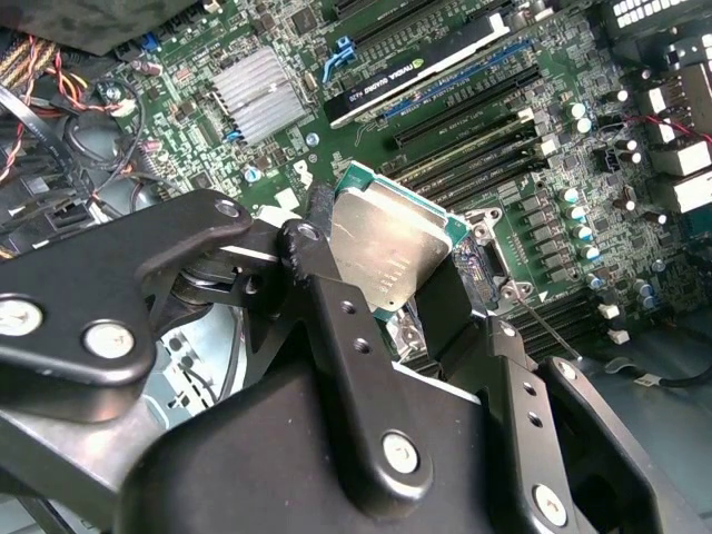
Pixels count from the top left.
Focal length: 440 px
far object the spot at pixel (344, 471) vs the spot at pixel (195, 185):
the spot at pixel (195, 185)
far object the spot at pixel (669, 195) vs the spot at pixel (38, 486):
the spot at pixel (669, 195)
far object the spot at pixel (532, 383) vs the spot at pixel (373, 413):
the spot at pixel (532, 383)
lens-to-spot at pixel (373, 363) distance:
3.0 inches
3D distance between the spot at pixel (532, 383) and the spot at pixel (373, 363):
1.7 inches
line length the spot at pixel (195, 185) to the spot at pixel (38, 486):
9.9 inches
